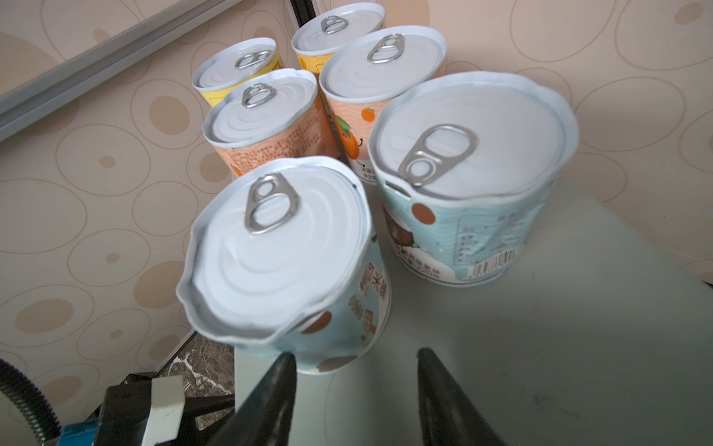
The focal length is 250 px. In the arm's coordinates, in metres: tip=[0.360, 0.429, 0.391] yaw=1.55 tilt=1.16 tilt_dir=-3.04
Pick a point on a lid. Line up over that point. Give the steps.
Lid: at (268, 103)
Where the gripper would land: (367, 374)
Gap right in the image: about -0.044 m
Gap up in the image: about 0.130 m
Image right, in the arm's axes = (cos(yaw), sin(yaw)) = (cos(1.55), sin(1.55)) = (0.021, 1.000)
Image up, in the arm's axes = (-sin(yaw), cos(yaw)) = (-1.000, 0.021)
Move = gap right * image right + gap up * image up = -0.044 * (0.021, 1.000) + 0.130 * (-1.000, 0.021) = (-0.131, -0.041) m
Goal = tip + move = (0.360, 0.429) + (-0.131, -0.041) = (0.229, 0.388) m
Distance to move = sqrt((-0.131)^2 + (-0.041)^2) = 0.137 m
Lined up already (within 0.02 m)? 0.137 >= 0.02, so no
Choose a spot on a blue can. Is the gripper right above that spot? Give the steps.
Blue can: at (474, 141)
Where the gripper would land: (367, 374)
Gap right in the image: about 0.057 m
Gap up in the image: about 0.060 m
Image right, in the arm's axes = (cos(yaw), sin(yaw)) = (cos(1.55), sin(1.55)) = (0.021, 1.000)
Image up, in the arm's axes = (-sin(yaw), cos(yaw)) = (-1.000, 0.021)
Move = gap right * image right + gap up * image up = 0.057 * (0.021, 1.000) + 0.060 * (-1.000, 0.021) = (-0.059, 0.058) m
Goal = tip + move = (0.360, 0.429) + (-0.059, 0.058) = (0.301, 0.487) m
Distance to move = sqrt((-0.059)^2 + 0.058^2) = 0.083 m
Lined up (within 0.02 m)? 0.083 >= 0.02, so no
